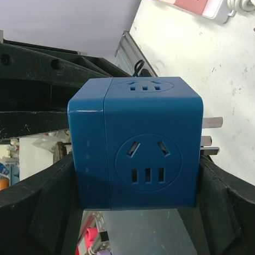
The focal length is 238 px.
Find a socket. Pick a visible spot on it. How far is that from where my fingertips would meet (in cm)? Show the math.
Where the fingertips would meet: at (137, 152), depth ≈ 14.9 cm
Socket: at (142, 146), depth ≈ 10.6 cm
Forward = object depth - fingertip depth = 10.6 - 14.9 = -4.3 cm
Right of the fingertips ≈ 0.3 cm
Down from the fingertips ≈ -0.8 cm
Straight-line distance = √(forward² + right² + down²) = √((-4.3)² + 0.3² + (-0.8)²) = 4.4 cm
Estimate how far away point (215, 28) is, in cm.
41.2
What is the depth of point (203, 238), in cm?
10.7
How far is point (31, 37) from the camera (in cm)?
63.8
